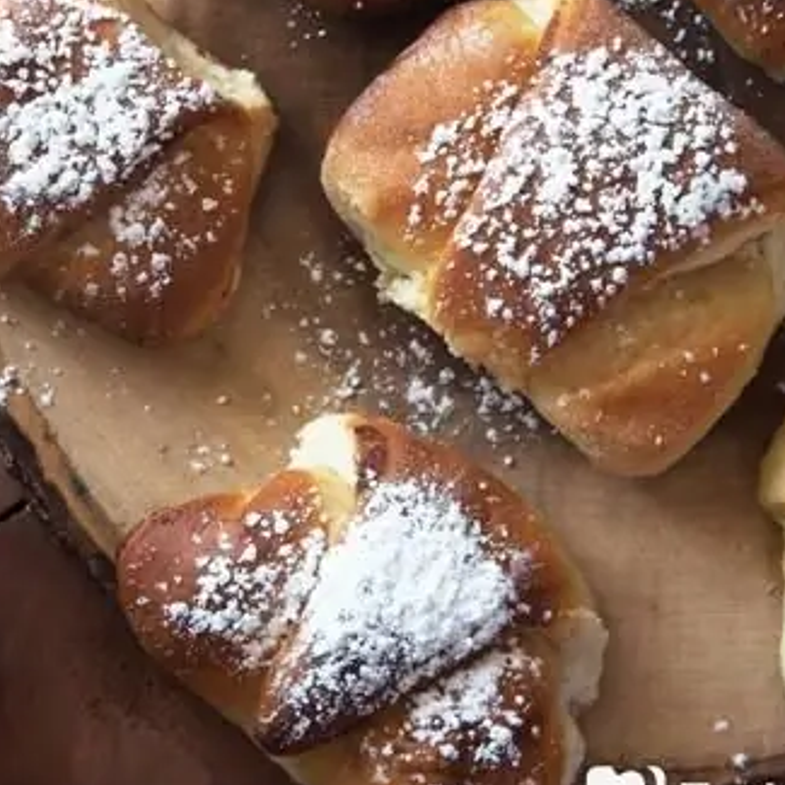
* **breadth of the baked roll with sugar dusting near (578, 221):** 7.2 cm.
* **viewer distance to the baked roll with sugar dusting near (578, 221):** 49.4 cm.
